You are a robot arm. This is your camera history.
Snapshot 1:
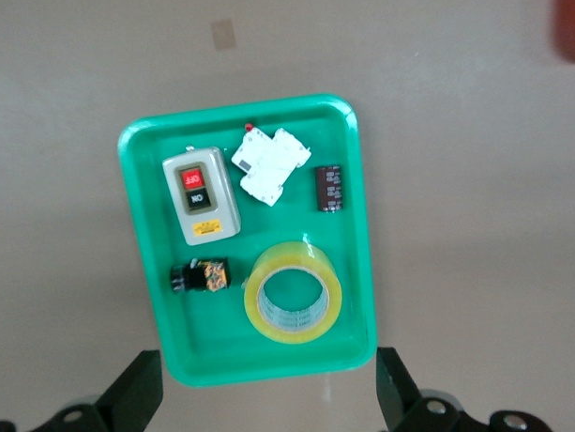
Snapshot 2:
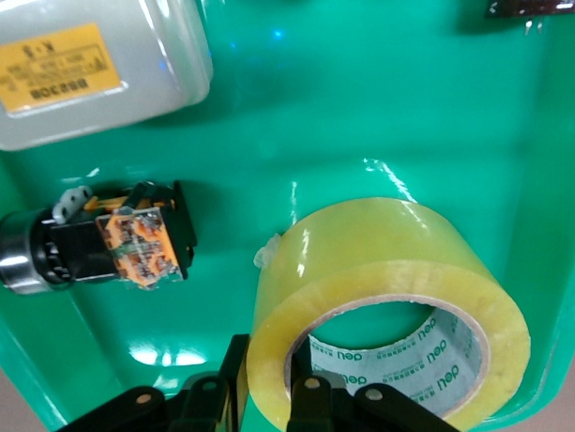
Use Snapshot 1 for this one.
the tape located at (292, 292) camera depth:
0.461 m
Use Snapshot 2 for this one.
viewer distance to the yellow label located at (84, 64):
0.086 m
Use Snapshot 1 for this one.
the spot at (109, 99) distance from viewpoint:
0.414 m
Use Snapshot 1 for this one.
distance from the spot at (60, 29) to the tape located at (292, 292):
0.398 m
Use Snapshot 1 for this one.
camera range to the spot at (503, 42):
0.396 m
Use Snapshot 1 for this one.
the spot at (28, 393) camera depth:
0.495 m
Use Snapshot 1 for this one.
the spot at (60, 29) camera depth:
0.399 m
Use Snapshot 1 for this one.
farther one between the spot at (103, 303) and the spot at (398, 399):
the spot at (103, 303)
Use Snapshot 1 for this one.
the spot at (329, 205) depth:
0.410 m
